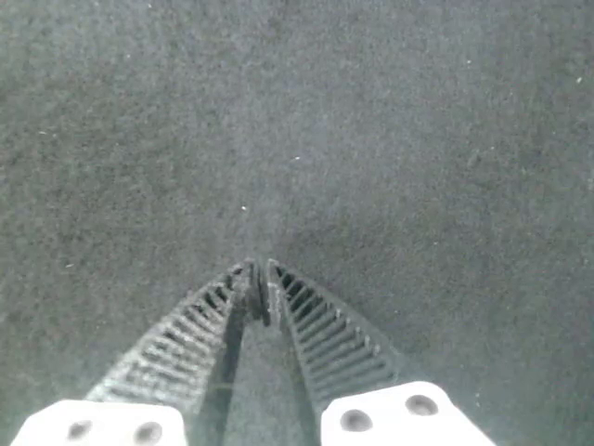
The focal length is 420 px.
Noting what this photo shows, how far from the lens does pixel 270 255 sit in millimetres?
145

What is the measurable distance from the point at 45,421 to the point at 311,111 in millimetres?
112

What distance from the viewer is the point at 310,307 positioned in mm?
108

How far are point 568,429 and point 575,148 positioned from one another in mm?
99

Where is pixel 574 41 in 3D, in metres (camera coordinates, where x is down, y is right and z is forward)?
(-0.059, 0.096, 0.142)

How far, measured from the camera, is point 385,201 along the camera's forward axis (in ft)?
0.475

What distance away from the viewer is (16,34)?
143mm

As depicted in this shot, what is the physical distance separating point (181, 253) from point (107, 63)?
6.9 cm

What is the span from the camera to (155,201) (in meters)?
0.145

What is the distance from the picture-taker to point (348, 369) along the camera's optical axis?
3.43 inches

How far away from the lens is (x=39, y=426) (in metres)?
0.073

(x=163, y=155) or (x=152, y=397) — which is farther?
(x=163, y=155)

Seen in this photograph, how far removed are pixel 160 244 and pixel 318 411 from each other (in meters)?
0.088

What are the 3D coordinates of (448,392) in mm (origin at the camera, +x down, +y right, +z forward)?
(61, 55, 148)

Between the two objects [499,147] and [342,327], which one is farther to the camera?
[499,147]

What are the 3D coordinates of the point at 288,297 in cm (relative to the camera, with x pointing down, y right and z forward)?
(2.2, -0.1, 11.2)

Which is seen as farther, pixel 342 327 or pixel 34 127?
pixel 34 127

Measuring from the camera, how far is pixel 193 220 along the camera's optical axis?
145 mm

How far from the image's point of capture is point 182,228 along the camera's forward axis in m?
0.145

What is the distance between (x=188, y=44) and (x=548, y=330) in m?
0.158

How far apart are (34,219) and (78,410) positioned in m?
0.092
